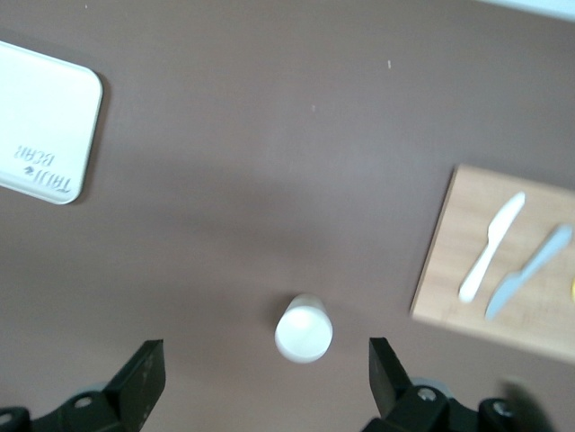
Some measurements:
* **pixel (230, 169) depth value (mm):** 544
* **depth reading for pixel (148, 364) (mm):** 132
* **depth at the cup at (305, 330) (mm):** 489
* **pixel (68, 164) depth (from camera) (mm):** 559
